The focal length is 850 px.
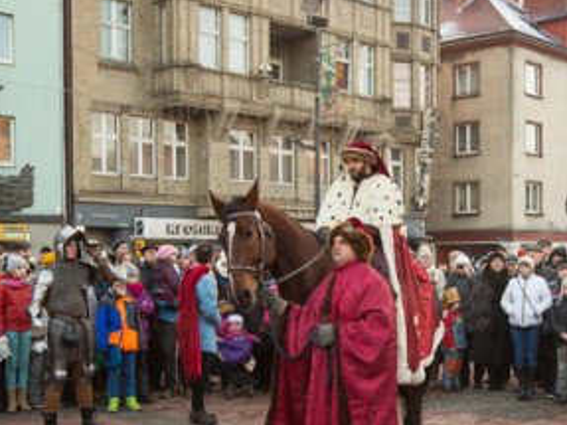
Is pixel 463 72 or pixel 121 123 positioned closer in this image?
pixel 121 123

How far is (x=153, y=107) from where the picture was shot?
99.2 feet

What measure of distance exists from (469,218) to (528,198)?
311cm

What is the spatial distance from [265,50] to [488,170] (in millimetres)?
14845

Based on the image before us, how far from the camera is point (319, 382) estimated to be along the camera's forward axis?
6.34 metres

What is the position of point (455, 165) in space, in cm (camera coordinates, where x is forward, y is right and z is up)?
(4286, 872, 242)

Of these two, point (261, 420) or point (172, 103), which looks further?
point (172, 103)

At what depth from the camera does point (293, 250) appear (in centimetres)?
767

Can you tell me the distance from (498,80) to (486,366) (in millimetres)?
29464

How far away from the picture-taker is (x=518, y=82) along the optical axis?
40971mm

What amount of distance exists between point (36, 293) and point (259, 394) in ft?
14.2

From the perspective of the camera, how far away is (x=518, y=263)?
1333cm

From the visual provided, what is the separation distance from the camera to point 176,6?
2959 centimetres

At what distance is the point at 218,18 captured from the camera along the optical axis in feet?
101

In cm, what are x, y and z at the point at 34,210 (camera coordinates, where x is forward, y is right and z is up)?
(2763, -761, 1)

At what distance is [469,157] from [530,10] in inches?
420

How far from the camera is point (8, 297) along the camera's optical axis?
12.3 metres

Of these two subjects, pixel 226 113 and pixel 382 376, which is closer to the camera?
pixel 382 376

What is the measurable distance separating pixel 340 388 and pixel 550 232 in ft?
128

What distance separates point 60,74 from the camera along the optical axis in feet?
93.0

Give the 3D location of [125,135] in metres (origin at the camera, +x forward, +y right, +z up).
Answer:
(29.47, -5.16, 2.50)

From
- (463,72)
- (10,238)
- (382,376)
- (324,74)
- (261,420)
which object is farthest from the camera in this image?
(463,72)

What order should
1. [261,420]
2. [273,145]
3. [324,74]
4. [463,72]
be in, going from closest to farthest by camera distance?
1. [261,420]
2. [324,74]
3. [273,145]
4. [463,72]
